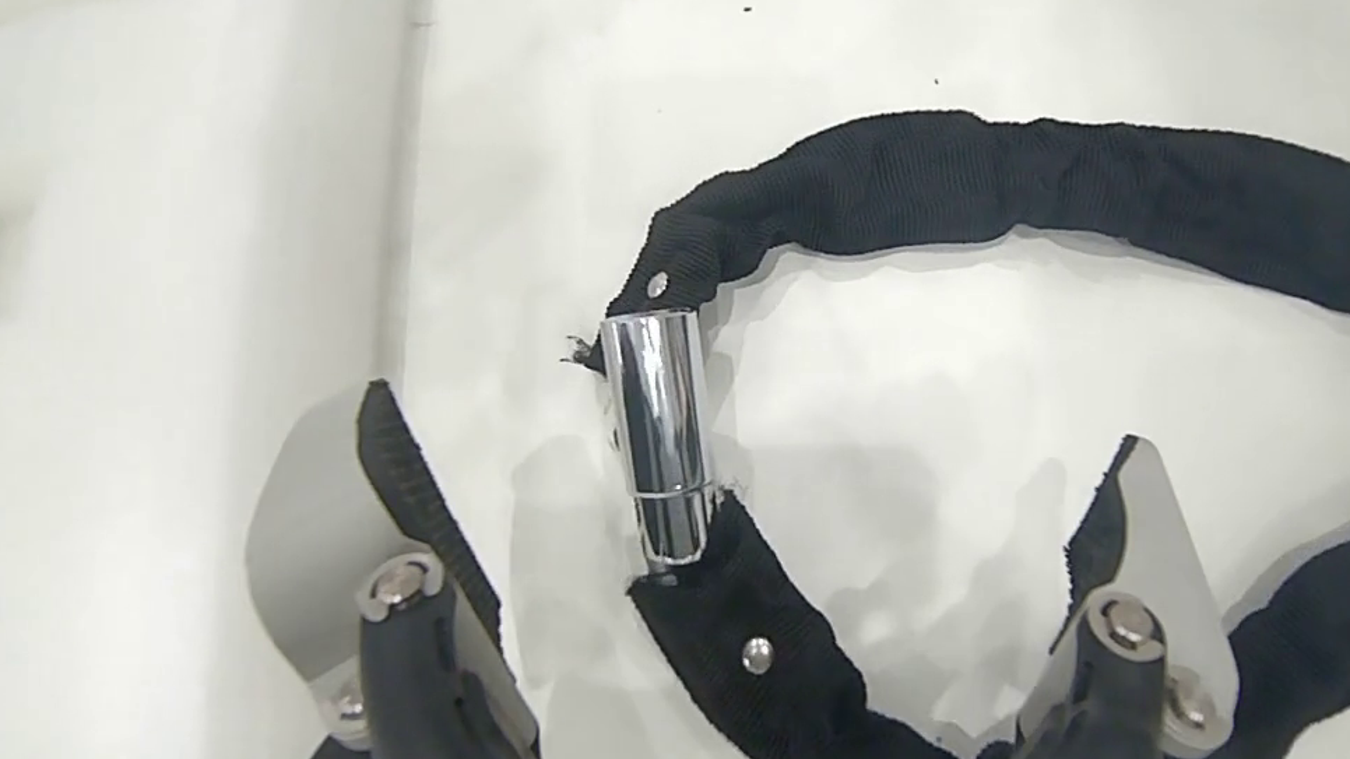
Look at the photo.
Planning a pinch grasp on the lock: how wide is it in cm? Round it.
2 cm
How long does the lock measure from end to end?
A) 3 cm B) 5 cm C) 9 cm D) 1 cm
B)
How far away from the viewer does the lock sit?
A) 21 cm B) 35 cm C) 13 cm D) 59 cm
C)
